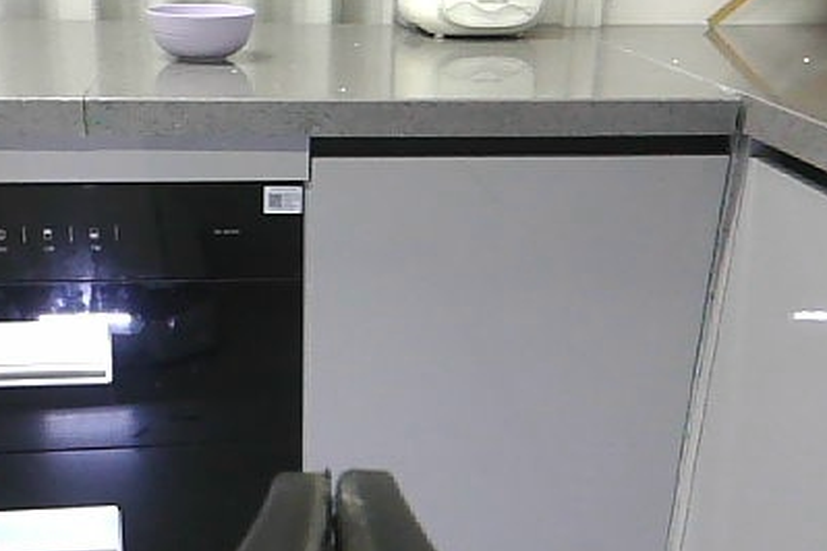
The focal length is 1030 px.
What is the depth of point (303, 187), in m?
1.07
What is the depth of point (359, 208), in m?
1.08
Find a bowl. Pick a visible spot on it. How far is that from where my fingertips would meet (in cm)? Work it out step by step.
Where the fingertips would meet: at (339, 546), depth ≈ 12.0 cm
Bowl: at (197, 32), depth ≈ 121.0 cm
Ahead = object depth - fingertip depth = 121.0 - 12.0 = 109.0 cm
Right of the fingertips ≈ -16.5 cm
Down from the fingertips ≈ -33.3 cm
Distance = √(ahead² + right² + down²) = √(109.0² + (-16.5)² + (-33.3)²) = 115.2 cm
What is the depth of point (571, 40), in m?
1.49
